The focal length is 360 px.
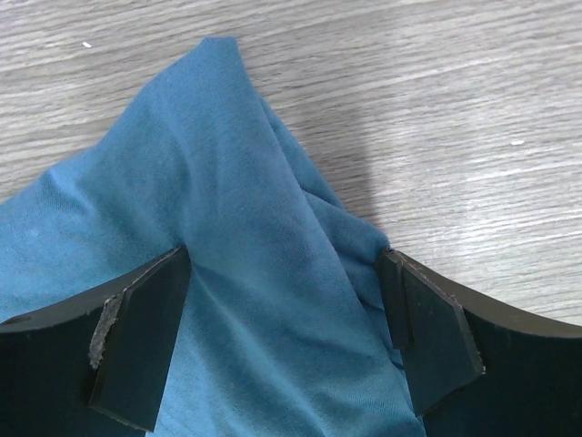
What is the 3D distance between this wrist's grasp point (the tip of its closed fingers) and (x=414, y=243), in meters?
0.055

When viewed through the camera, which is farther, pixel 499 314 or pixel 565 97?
pixel 565 97

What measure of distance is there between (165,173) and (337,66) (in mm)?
78

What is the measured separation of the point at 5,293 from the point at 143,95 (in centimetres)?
10.2

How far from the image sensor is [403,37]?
0.133 m

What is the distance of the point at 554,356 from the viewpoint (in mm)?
54

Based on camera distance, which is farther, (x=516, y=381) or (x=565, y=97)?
(x=565, y=97)

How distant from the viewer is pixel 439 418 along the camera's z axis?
9.7 centimetres

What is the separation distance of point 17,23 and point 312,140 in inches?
4.88

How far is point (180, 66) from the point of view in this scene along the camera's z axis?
0.427ft

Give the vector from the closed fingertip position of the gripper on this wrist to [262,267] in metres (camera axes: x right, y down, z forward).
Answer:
(-0.009, 0.001, -0.008)

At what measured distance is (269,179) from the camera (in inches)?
5.27

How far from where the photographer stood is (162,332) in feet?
0.388

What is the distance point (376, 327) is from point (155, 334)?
0.087 metres

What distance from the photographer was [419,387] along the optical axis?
112 millimetres

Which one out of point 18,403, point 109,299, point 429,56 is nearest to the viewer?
point 18,403

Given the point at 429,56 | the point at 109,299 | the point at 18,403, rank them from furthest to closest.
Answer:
the point at 429,56 > the point at 109,299 > the point at 18,403

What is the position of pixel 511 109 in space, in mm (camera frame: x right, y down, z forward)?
(85, -42, 136)

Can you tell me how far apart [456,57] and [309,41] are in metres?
0.056

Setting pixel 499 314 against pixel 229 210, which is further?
pixel 229 210

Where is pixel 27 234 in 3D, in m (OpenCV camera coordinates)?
(-0.106, 0.007, 0.141)

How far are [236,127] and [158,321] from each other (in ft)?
0.238

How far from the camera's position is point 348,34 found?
0.133 meters

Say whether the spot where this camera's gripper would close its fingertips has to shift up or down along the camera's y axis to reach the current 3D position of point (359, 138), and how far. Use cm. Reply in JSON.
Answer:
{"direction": "up", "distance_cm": 4.9}

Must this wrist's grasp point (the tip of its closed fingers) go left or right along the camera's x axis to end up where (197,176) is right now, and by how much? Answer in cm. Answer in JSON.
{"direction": "left", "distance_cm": 3.3}

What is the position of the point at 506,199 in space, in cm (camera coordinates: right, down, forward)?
(8.7, -0.7, 14.4)

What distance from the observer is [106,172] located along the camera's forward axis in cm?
13.7
